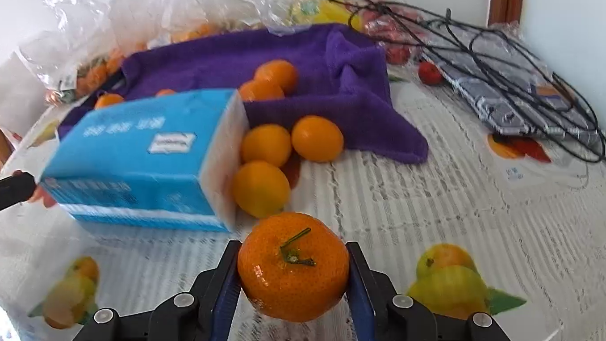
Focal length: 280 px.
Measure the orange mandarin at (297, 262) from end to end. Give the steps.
Actual size ≈ 4.0 cm
Opposite edges: (254, 305), (331, 230)
Apparent size = √((331 - 254)² + (305 - 230)²) = 107 px
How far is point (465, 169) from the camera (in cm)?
18.0
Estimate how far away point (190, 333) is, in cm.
6.5
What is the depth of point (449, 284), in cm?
12.7
